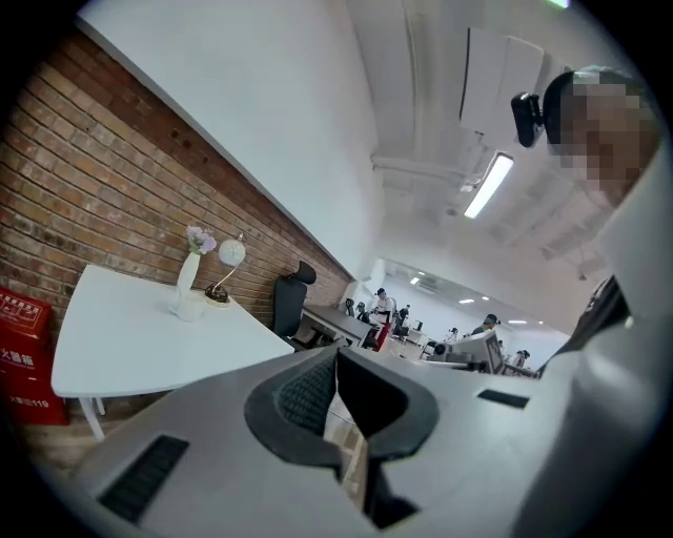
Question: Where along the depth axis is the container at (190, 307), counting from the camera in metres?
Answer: The depth is 0.45 meters.

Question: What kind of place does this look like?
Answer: It looks like a large indoor office or workspace with desks, chairs and several people.

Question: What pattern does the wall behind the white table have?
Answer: Rows of bricks

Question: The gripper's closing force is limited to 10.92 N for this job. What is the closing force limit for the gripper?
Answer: 10.92 N

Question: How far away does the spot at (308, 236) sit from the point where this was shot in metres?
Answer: Depth: 1.46 meters.

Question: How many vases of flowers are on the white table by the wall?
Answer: One

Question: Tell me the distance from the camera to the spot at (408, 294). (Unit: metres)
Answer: 5.90 meters from the camera.

